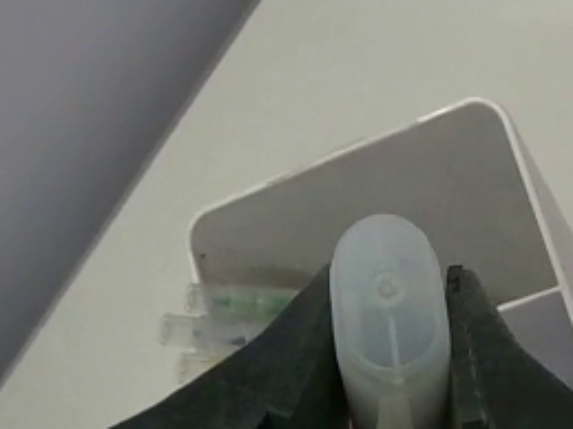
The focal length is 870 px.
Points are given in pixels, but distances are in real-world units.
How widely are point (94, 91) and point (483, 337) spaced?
0.439 meters

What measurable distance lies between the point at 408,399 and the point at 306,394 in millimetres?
25

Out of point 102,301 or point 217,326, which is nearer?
point 217,326

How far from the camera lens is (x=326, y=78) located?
0.454 m

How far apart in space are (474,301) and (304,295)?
0.025 meters

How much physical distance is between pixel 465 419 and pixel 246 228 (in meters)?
0.164

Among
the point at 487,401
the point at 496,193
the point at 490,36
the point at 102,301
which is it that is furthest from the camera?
the point at 102,301

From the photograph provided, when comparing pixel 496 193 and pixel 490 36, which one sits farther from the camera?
pixel 490 36

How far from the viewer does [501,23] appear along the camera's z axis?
0.407m

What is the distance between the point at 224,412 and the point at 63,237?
1.471 feet

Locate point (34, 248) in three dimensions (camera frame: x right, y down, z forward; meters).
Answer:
(-0.137, 0.018, 0.511)

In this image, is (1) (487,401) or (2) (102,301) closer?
(1) (487,401)

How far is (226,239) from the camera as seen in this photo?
0.245 metres

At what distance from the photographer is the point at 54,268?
20.53 inches

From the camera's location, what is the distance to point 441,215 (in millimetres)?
234

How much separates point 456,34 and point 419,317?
1.082 feet

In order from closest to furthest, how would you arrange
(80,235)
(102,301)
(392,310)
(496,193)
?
(392,310) < (496,193) < (102,301) < (80,235)

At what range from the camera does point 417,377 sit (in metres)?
0.110

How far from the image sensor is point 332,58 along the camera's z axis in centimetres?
45.9

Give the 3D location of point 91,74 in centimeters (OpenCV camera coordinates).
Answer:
(-10.8, -8.0, 51.3)

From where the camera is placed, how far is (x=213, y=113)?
1.597 feet

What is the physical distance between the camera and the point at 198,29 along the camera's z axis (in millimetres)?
556

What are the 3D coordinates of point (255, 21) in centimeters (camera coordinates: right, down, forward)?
(-1.7, -11.3, 51.1)
